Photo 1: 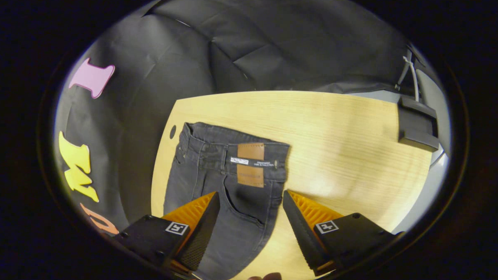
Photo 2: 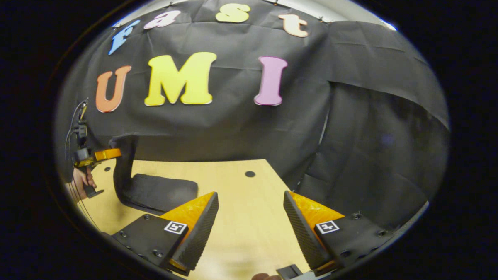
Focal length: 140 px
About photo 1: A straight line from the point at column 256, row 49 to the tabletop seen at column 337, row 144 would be 67.9 centimeters long.
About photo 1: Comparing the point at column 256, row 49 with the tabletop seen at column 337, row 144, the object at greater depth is the point at column 256, row 49.
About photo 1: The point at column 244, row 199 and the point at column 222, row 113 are 18.9 centimeters apart.
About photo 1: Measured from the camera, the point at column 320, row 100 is 15.7 centimeters away.
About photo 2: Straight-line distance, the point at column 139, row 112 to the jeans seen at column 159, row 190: 48.8 centimeters.
